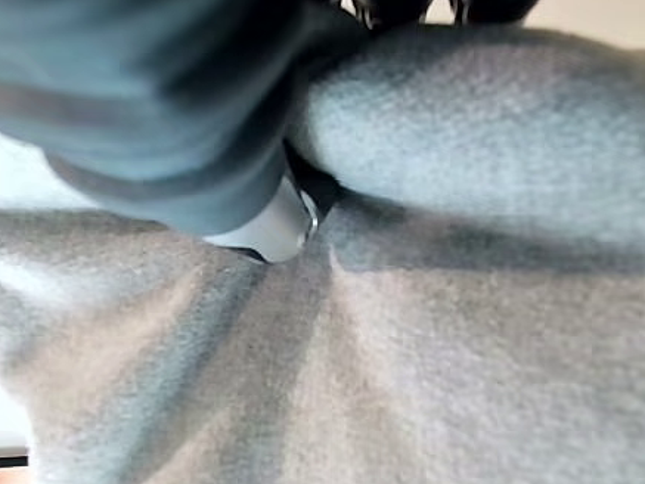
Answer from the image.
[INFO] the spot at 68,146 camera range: 66 millimetres
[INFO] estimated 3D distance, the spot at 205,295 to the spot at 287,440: 36 millimetres
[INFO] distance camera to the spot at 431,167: 86 millimetres
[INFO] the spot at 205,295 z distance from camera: 101 millimetres
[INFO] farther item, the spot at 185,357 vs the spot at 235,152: The spot at 185,357
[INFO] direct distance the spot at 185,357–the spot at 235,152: 52 millimetres
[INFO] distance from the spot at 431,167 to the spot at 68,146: 61 millimetres
